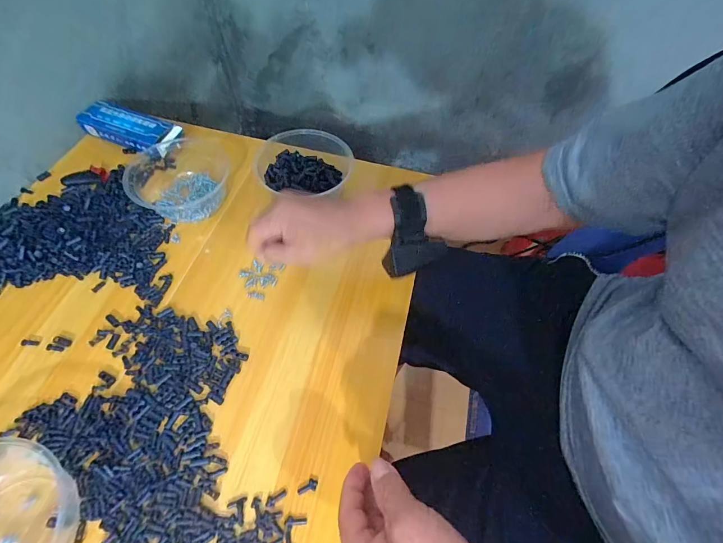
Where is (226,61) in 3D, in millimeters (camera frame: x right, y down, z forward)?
(-314, -489, 807)

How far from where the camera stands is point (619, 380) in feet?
0.919

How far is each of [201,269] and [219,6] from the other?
581mm

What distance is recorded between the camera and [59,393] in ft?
1.219

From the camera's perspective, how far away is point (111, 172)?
20.92 inches

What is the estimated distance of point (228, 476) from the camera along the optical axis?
0.345 m

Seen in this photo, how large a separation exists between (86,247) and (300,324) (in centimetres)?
29.4

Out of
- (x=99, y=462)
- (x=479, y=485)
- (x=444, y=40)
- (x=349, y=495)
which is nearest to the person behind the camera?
(x=349, y=495)

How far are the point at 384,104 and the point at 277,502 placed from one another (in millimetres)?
810

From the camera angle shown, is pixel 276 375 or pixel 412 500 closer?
pixel 412 500

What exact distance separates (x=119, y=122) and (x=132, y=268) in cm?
26.2

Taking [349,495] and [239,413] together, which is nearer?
[349,495]

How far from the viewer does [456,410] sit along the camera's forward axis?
2.771 feet

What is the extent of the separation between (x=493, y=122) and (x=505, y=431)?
720 mm

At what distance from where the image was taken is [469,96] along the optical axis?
79.8 centimetres

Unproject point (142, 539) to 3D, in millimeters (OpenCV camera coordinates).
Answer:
(-197, 240, 316)

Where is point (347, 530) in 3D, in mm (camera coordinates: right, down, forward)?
(-10, 186, 253)

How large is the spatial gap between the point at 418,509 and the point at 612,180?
325 mm

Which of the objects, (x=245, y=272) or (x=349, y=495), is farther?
(x=245, y=272)

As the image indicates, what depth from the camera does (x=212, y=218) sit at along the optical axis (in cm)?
49.1

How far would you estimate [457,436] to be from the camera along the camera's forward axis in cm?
80.8

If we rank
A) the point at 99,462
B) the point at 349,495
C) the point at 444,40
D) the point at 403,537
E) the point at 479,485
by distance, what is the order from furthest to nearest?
the point at 444,40, the point at 479,485, the point at 99,462, the point at 349,495, the point at 403,537

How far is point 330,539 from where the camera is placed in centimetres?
32.6
